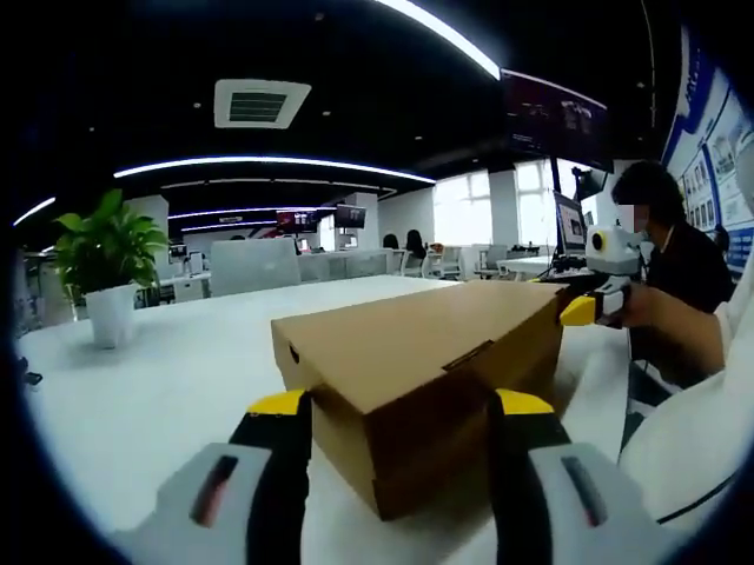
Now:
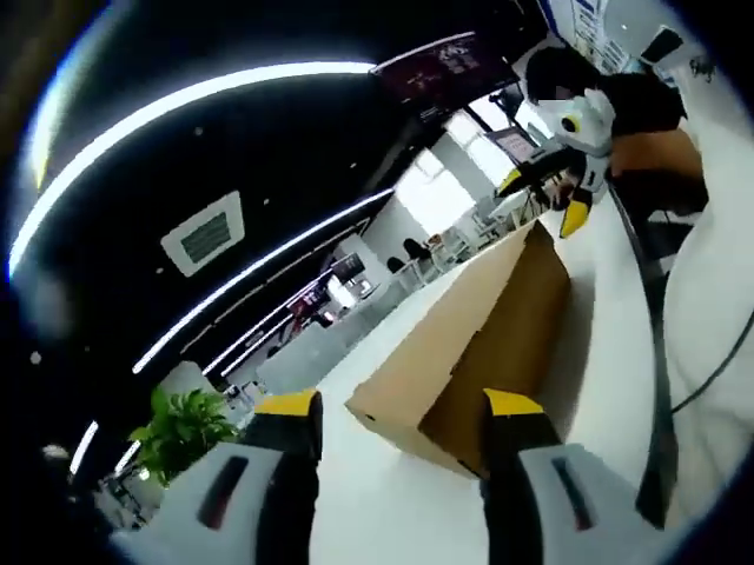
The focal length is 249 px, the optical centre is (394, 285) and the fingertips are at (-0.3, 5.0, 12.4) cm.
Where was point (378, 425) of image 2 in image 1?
[295, 368]
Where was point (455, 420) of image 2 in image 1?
[395, 431]
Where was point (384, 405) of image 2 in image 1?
[315, 351]
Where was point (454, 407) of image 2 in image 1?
[406, 414]
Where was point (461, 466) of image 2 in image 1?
[371, 489]
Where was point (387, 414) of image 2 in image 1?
[315, 362]
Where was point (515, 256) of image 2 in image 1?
[536, 306]
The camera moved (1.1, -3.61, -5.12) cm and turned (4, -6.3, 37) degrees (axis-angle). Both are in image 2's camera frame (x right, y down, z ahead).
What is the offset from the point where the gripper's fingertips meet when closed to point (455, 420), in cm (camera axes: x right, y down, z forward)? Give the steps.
Same point in image 1: (395, 431)
Lens distortion: significant, but it mostly cancels in the depth
Corrected for the turn = (395, 431) rotated by (-4, 6.3, -37) degrees = (521, 417)
Parallax in x = 521 - 455 = 66 px
Pixels from centre = 521 - 394 = 127 px
Depth = (focal length * move right - pixels from centre * move ahead) / parallax = (249 * 1.1 - 127 * (-5.12)) / 66 = (273.9 - (-650.24)) / 66 = 924.14 / 66 = 14.0 cm
Right of the camera: about 3.9 cm
Down from the camera: about 8.7 cm
Offset = (right, down, depth) - fingertips = (3.9, 8.7, 14.0) - (-0.3, 5.0, 12.4) = (4.2, 3.7, 1.6) cm
Between the fingers? no
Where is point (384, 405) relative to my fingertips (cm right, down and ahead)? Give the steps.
Same point in image 1: (315, 351)
Lens distortion: small
Corrected for the turn = (315, 351) rotated by (-4, 6.3, -37) degrees = (402, 394)
Parallax in x = 402 - 384 = 18 px
Pixels from centre = 402 - 394 = 8 px
Depth = (focal length * move right - pixels from centre * move ahead) / parallax = (249 * 1.1 - 8 * (-5.12)) / 18 = (273.9 - (-40.96)) / 18 = 314.86 / 18 = 17.5 cm
Right of the camera: about -0.8 cm
Down from the camera: about 9.2 cm
Offset = (right, down, depth) - fingertips = (-0.8, 9.2, 17.5) - (-0.3, 5.0, 12.4) = (-0.5, 4.2, 5.1) cm
Between the fingers? no
